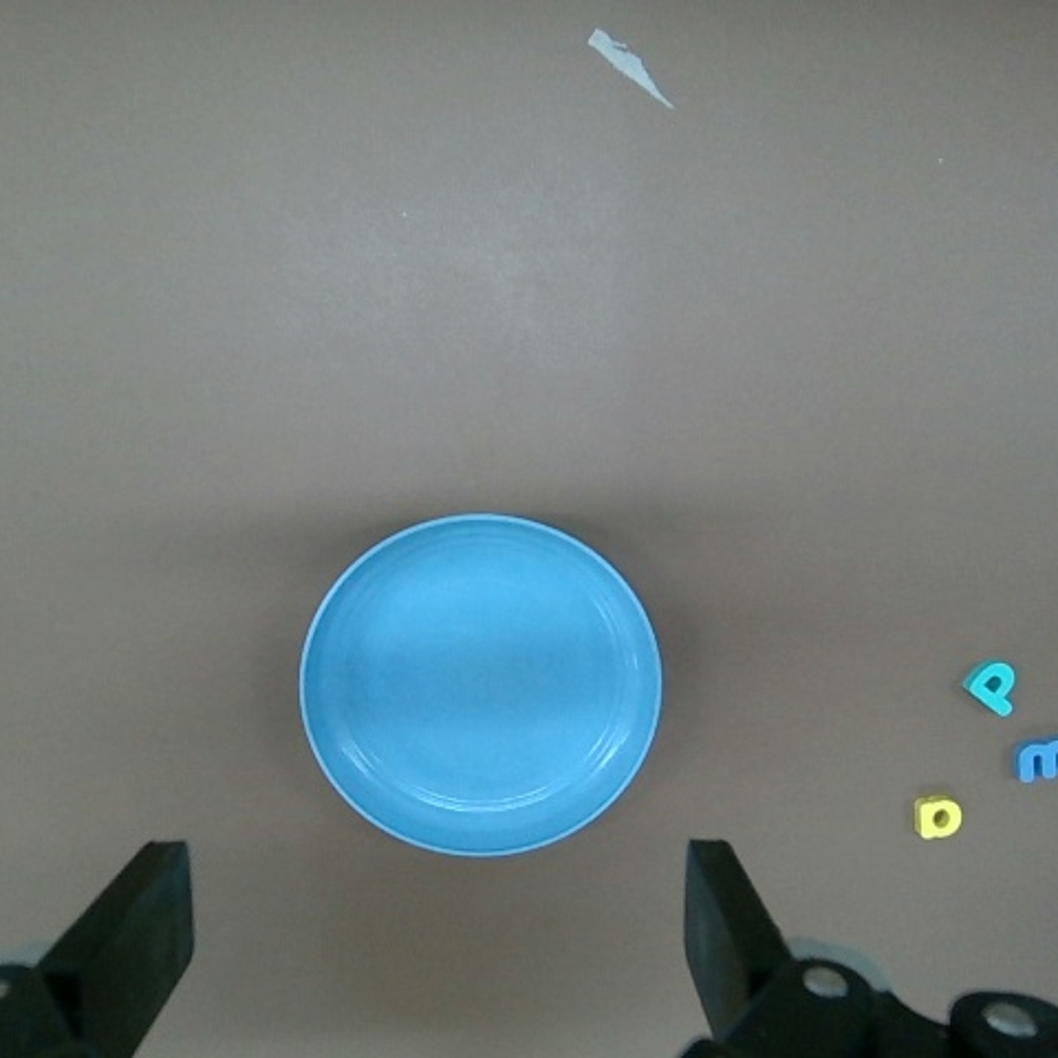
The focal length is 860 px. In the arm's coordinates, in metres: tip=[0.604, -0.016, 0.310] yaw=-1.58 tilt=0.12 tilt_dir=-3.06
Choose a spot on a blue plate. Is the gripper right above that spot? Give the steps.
Blue plate: at (483, 673)
Going straight down, the gripper lands at: (468, 535)
Gap right in the picture ≈ 0.007 m
Gap up in the picture ≈ -0.081 m
Picture right, in the arm's axes = (cos(yaw), sin(yaw)) = (cos(-1.58), sin(-1.58)) = (-0.009, -1.000)
Picture up, in the arm's axes = (-sin(yaw), cos(yaw)) = (1.000, -0.009)
Move = gap right × picture right + gap up × picture up = 0.007 × (-0.009, -1.000) + (-0.081) × (1.000, -0.009) = (-0.081, -0.006) m
Goal = tip + move = (0.604, -0.016) + (-0.081, -0.006) = (0.523, -0.022) m
Distance to move = √((-0.081)² + (-0.006)²) = 0.081 m
Lined up (within 0.02 m)? 0.081 ≥ 0.02, so no
